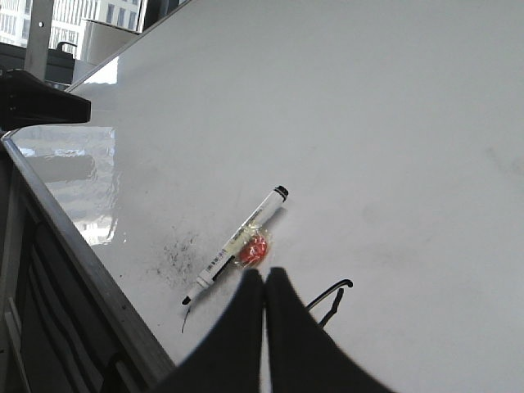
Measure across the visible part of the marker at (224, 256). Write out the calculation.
Physical size ≈ 13.9 cm
Edge pixels: (183, 304), (284, 188)
Apparent size = √((284 - 183)² + (304 - 188)²) = 154 px
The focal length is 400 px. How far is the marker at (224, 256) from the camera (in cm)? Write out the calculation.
Distance = focal length · physical size / apparent size = 400 · 13.9 / 154 = 36.1 cm
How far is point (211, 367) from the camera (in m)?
0.067
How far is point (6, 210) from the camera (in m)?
0.880
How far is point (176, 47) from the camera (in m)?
0.786
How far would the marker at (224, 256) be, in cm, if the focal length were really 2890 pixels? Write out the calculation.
Distance = focal length · physical size / apparent size = 2890 · 13.9 / 154 = 260.9 cm
